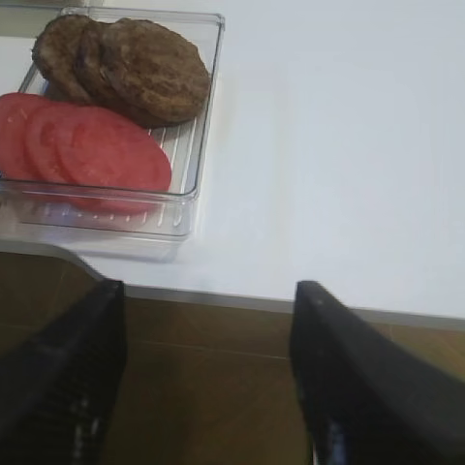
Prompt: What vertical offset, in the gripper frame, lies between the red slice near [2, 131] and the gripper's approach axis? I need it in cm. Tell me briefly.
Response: A correction of 1.0 centimeters up.

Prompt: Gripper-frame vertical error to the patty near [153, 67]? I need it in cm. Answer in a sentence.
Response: Shift 4.2 centimeters up to line up.

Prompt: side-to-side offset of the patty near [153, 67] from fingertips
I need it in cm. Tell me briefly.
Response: 4.1 centimeters to the left, more or less.

